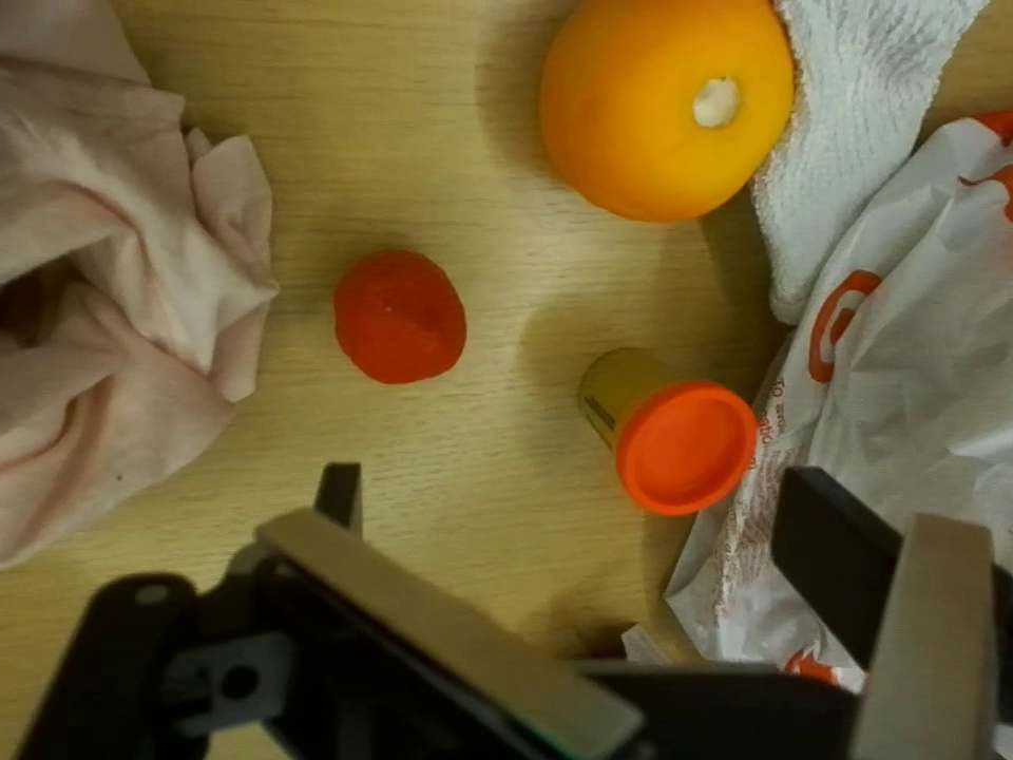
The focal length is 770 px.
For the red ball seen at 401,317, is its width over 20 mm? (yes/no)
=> Yes
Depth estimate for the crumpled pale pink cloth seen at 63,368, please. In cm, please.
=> About 20.8 cm from the camera.
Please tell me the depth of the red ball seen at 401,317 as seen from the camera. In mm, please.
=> 239 mm from the camera.
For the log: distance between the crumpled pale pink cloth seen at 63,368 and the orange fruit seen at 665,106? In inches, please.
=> Close to 7.0 in.
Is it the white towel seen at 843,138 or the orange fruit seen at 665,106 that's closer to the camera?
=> Pretty sure it's the orange fruit.
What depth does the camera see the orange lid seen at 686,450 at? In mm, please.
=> That's 278 mm.
